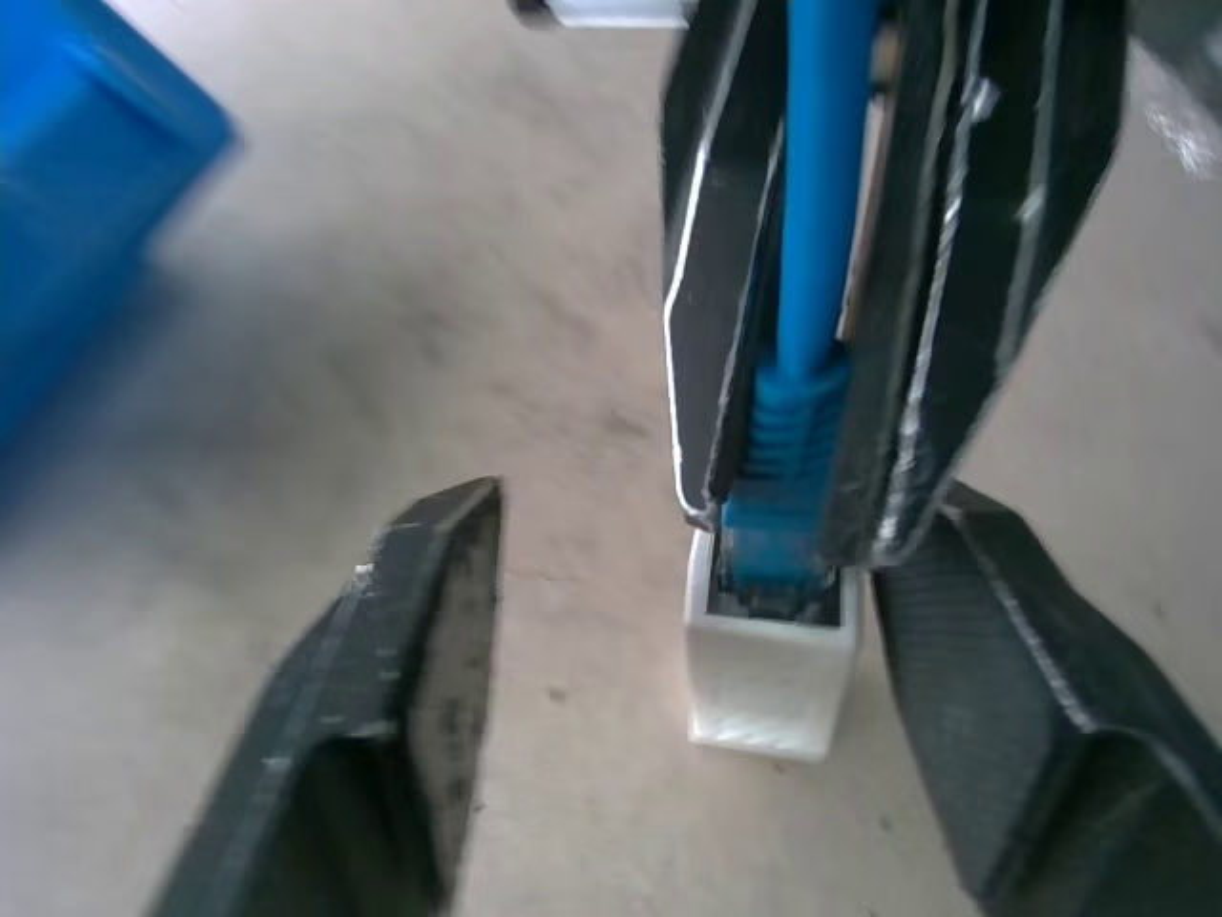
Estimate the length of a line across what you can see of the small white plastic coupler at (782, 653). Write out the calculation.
Actual span ≈ 1.9 cm
Edges: (685, 634), (854, 668)
Span in the image = √((854 − 685)² + (668 − 634)²) = 172 px
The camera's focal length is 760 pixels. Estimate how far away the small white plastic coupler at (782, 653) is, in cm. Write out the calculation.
Depth = focal length × actual span ÷ span in the image = 760 × 1.9 ÷ 172 = 8.4 cm
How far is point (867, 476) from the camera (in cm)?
6.1
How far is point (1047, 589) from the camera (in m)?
0.069
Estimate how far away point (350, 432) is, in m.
0.150
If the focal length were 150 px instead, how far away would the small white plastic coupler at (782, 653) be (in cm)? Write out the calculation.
Depth = focal length × actual span ÷ span in the image = 150 × 1.9 ÷ 172 = 1.7 cm
